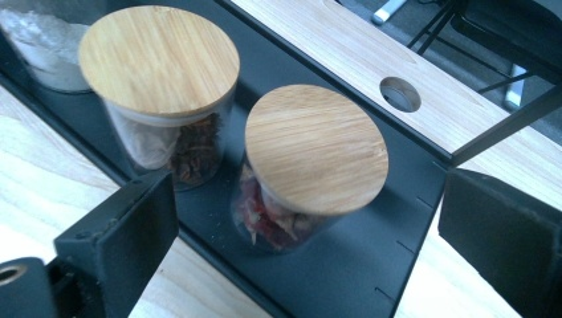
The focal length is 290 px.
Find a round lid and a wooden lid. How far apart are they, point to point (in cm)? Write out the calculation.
Round lid: at (161, 61), depth ≈ 12.7 cm
Wooden lid: at (317, 147), depth ≈ 12.8 cm
Offset in the image plane ≈ 7.9 cm
Depth offset = 12.8 - 12.7 = 0.1 cm
Distance = √(offset in the image plane² + depth offset²) = √(7.9² + 0.1²) = 7.9 cm
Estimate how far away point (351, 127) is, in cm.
13.9
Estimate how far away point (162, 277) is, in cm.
17.5
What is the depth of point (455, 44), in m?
1.481
